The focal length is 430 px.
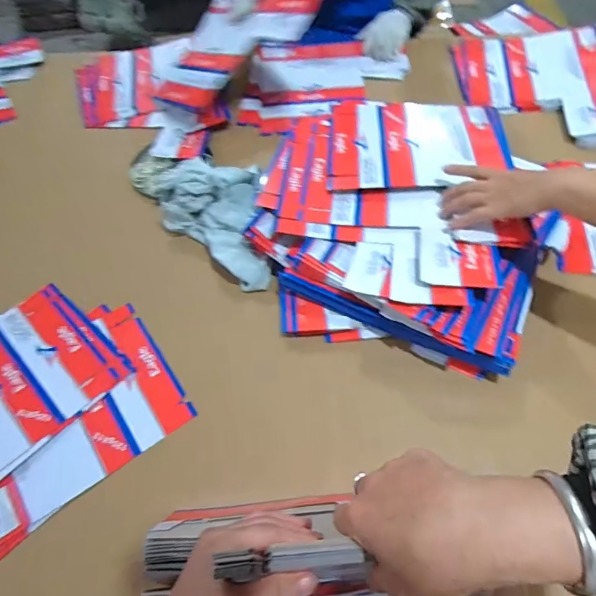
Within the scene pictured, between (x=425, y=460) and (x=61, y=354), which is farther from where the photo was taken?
(x=61, y=354)

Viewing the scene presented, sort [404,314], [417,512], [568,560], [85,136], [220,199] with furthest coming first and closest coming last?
[85,136] → [220,199] → [404,314] → [417,512] → [568,560]

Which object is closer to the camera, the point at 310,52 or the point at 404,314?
the point at 404,314

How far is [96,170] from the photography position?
4.143 ft

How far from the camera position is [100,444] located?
23.68 inches

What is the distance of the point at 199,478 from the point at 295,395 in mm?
182

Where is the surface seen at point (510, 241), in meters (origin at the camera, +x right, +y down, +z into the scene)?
(0.299, -0.080, 0.609)

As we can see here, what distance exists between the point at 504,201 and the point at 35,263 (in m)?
1.042

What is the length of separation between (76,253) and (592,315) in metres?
1.206

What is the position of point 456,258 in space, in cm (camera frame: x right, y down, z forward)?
(22.2, -5.5, 60.6)

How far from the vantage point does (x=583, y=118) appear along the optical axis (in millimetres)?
870

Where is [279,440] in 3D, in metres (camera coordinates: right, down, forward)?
(-0.028, 0.218, 0.660)

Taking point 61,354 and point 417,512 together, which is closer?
point 417,512

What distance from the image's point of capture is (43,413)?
1.999ft

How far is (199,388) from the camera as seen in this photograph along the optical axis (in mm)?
641

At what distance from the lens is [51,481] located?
0.575 metres

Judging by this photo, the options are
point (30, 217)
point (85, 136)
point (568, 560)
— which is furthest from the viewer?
point (85, 136)

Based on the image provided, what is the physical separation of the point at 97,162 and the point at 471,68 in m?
1.032

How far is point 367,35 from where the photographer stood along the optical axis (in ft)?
3.407

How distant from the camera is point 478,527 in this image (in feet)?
0.685

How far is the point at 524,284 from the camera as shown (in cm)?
63.8

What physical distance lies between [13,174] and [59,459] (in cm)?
76.3

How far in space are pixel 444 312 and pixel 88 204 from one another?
107.5 centimetres
